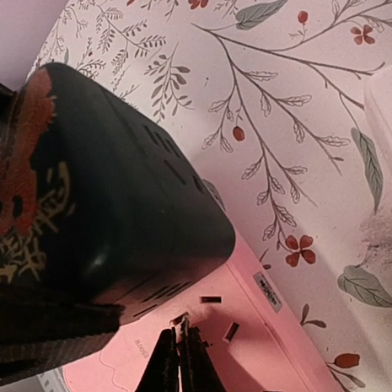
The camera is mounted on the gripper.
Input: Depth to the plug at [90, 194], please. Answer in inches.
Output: Close to 1.7 inches.
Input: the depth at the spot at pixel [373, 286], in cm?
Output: The depth is 9.7 centimetres.
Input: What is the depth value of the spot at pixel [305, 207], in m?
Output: Approximately 0.118 metres.
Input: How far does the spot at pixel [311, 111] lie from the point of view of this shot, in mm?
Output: Its depth is about 118 millimetres.
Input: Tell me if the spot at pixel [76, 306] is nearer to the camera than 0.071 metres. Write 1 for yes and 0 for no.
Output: 1
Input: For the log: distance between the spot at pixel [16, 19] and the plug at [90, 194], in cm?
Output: The distance is about 41.9 centimetres.
